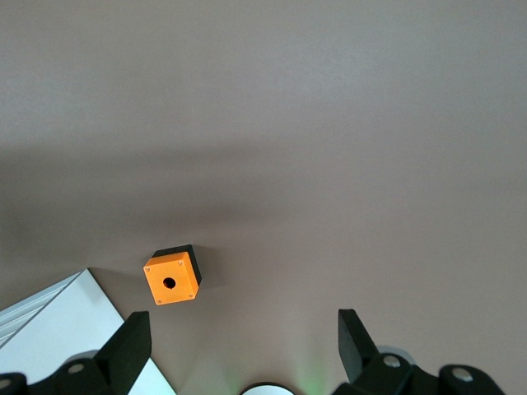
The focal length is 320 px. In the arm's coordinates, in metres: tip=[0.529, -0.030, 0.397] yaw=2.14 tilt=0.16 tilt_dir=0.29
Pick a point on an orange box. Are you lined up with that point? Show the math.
Orange box: pixel (173, 273)
Where the gripper would land: (267, 170)
Gap right in the picture ≈ -0.159 m
Gap up in the picture ≈ -0.163 m
Picture right, in the arm's axes = (cos(yaw), sin(yaw)) = (cos(2.14), sin(2.14)) = (-0.539, 0.842)
Picture up, in the arm's axes = (-sin(yaw), cos(yaw)) = (-0.842, -0.539)
Move = gap right · picture right + gap up · picture up = -0.159 · (-0.539, 0.842) + (-0.163) · (-0.842, -0.539) = (0.223, -0.046) m
Goal = tip + move = (0.529, -0.030) + (0.223, -0.046) = (0.752, -0.076) m
Distance to move = √(0.223² + (-0.046)²) = 0.228 m
Lined up (within 0.02 m)? 0.228 ≥ 0.02, so no
